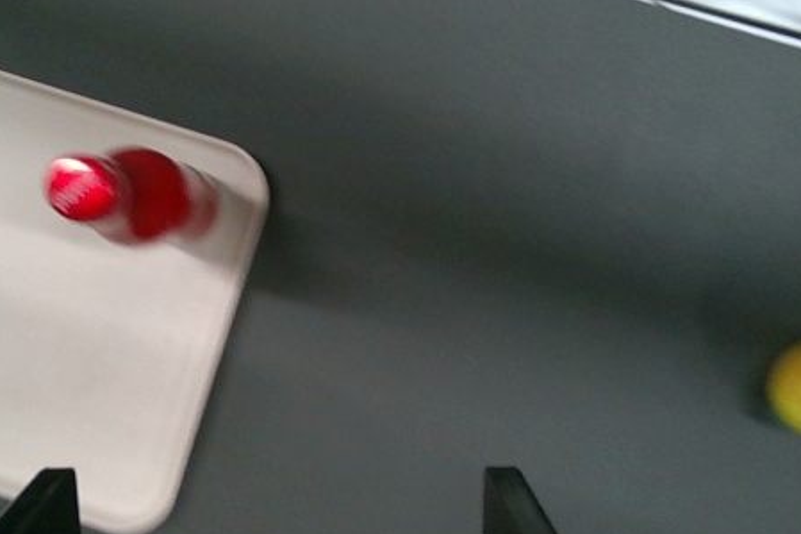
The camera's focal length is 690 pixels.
> The bottle at (132,193), left of the hand or right of it?
Left.
> Give me the depth of the bottle at (132,193). Give it in centimeters.
30.8 cm.
